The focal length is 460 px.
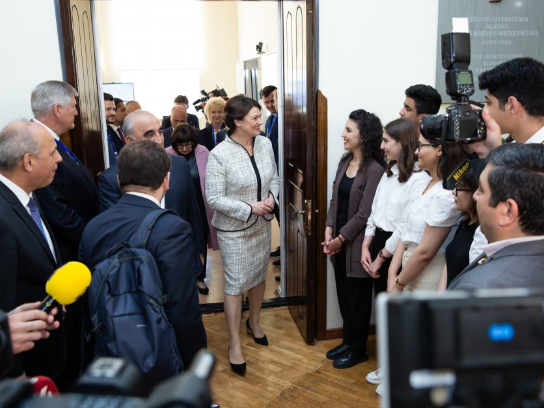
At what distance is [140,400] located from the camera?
67 centimetres

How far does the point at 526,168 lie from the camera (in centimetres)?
125

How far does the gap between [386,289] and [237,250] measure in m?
1.00

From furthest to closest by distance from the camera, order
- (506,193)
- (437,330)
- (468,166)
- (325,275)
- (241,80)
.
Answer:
1. (241,80)
2. (325,275)
3. (468,166)
4. (506,193)
5. (437,330)

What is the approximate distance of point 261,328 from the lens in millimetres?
3564

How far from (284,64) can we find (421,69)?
108 cm

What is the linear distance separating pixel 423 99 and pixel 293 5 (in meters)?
1.13

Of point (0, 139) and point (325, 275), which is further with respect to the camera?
point (325, 275)

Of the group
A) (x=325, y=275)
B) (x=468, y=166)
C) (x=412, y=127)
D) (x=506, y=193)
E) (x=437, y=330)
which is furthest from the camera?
(x=325, y=275)

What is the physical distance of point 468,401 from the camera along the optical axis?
648mm

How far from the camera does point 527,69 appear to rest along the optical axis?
200 centimetres

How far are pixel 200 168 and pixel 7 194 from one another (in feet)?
7.97

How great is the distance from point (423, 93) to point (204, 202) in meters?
2.21

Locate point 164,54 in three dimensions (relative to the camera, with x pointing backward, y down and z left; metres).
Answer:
(-10.49, -3.37, 2.42)

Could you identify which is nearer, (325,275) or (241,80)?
(325,275)

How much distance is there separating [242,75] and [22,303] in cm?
901

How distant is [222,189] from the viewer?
3.01m

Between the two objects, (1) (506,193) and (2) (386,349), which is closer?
(2) (386,349)

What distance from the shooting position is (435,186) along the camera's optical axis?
2.24m

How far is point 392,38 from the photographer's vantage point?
320 centimetres

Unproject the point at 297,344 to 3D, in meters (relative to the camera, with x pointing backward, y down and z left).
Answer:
(-3.37, 1.03, -0.18)

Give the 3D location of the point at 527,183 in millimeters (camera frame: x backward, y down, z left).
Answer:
(-1240, -55, -698)

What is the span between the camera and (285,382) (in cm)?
290
